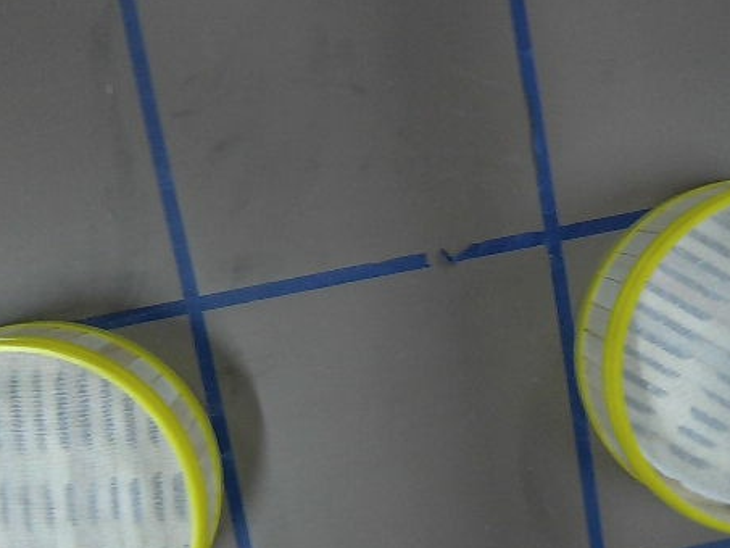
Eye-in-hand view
Camera distance of the point at (x=468, y=497)? 0.500 m
Distance of the point at (x=551, y=313) relative to the point at (x=50, y=141)? 0.338 m
what depth is the point at (x=551, y=116) at 0.474 m
